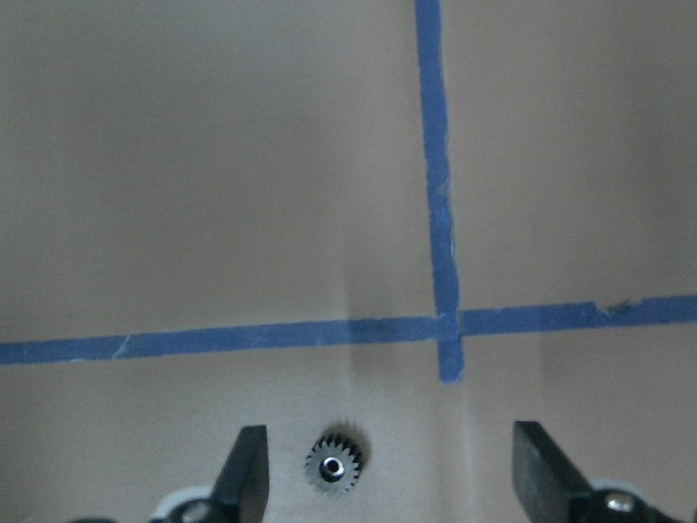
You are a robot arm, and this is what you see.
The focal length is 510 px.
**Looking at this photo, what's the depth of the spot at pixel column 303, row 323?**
8.3 in

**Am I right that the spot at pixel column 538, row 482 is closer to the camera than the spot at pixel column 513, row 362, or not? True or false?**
true

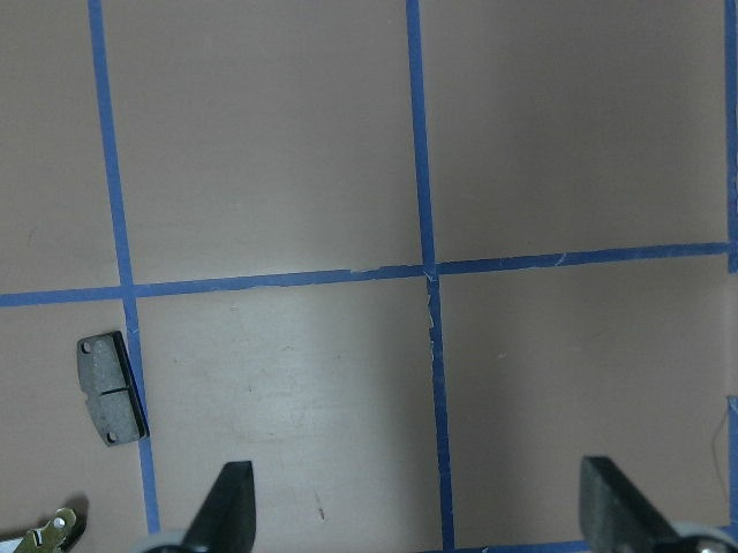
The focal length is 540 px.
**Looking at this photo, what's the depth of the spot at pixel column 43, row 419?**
17.1 in

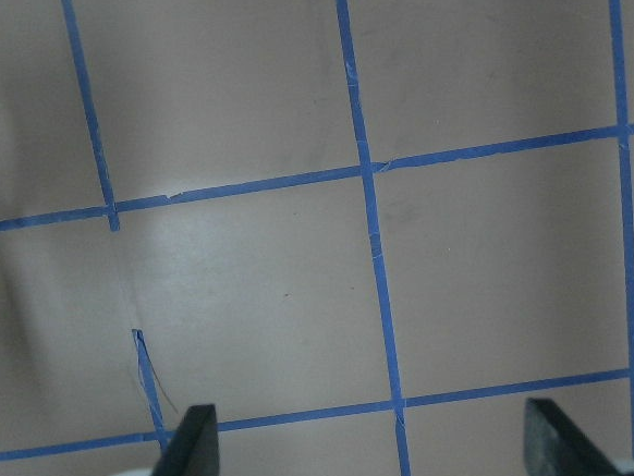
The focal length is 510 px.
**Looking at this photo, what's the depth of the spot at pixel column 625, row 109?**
17.9 in

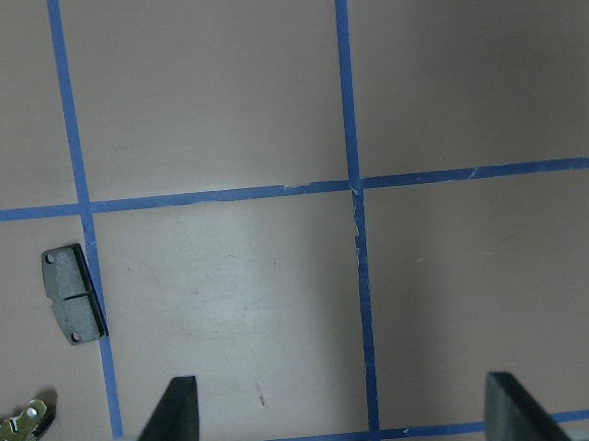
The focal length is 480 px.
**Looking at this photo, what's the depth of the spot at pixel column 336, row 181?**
16.6 in

